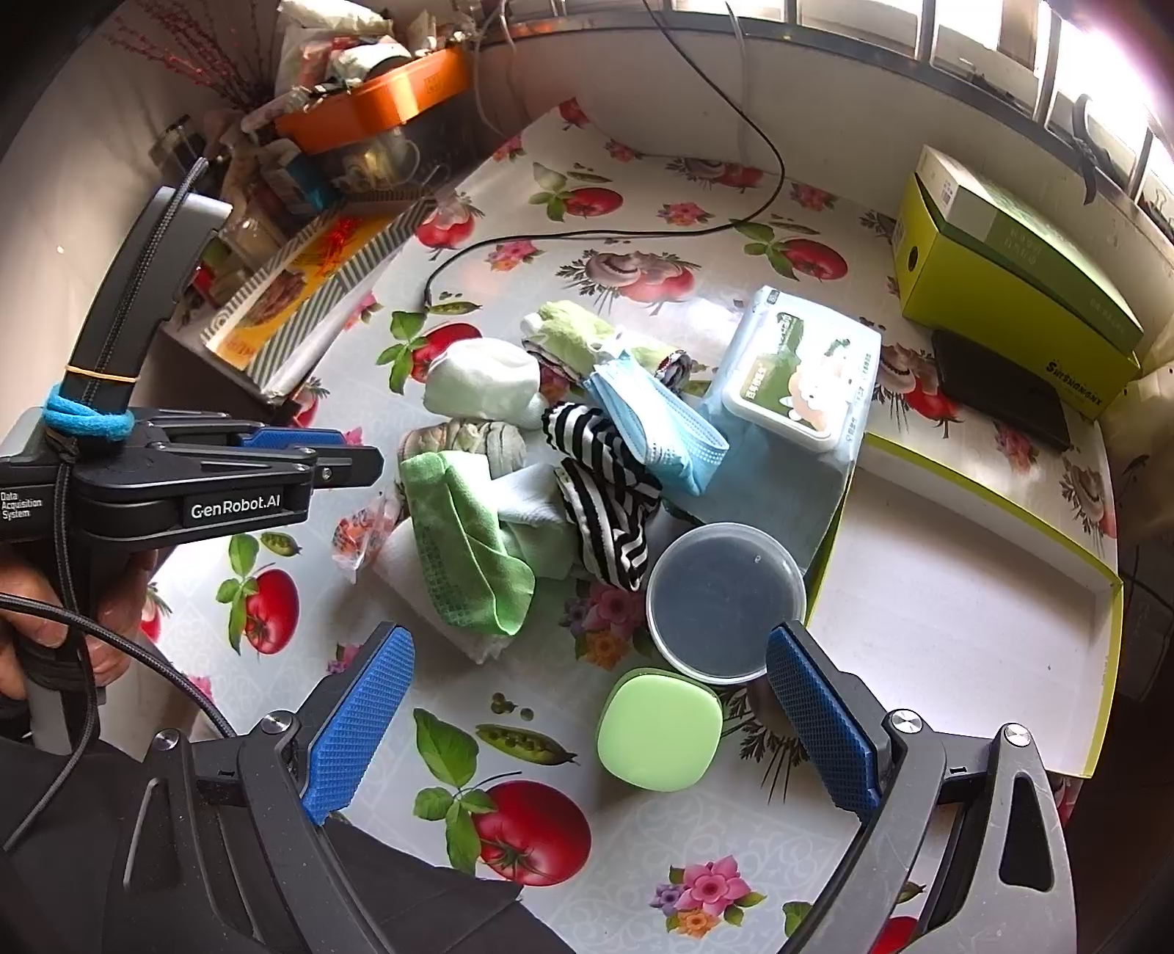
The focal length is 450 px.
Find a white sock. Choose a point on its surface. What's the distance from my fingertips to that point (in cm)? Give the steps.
Where the fingertips would meet: at (590, 623), depth ≈ 12.9 cm
White sock: at (481, 378), depth ≈ 24.5 cm
Ahead = object depth − fingertip depth = 24.5 − 12.9 = 11.6 cm
Right of the fingertips ≈ -6.1 cm
Down from the fingertips ≈ -10.5 cm
Straight-line distance = √(ahead² + right² + down²) = √(11.6² + (-6.1)² + (-10.5)²) = 16.8 cm
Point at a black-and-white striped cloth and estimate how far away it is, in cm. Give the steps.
Position in the image: (608, 483)
Edges: (584, 404), (641, 587)
Span in pixels = √((641 − 584)² + (587 − 404)²) = 192 px
Real span ≈ 9.8 cm
Distance from the camera = focal length × real span ÷ span in pixels = 450 × 9.8 ÷ 192 = 23.0 cm
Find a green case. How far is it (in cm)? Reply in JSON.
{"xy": [658, 730], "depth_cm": 16.3}
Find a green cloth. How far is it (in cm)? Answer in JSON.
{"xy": [469, 543], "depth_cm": 21.4}
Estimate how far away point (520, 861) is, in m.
0.191
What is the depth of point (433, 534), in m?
0.220
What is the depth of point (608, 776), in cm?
20.8
